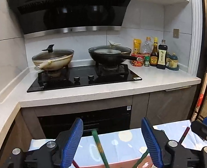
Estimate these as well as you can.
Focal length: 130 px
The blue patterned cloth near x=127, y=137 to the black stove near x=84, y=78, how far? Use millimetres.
534
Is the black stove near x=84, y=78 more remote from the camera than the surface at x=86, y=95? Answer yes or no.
Yes.
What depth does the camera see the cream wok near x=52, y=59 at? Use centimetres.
74.7
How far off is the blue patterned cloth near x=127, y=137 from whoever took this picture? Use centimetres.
43.4
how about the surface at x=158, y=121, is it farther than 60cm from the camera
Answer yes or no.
Yes.
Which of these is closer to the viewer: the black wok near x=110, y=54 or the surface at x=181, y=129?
surface at x=181, y=129
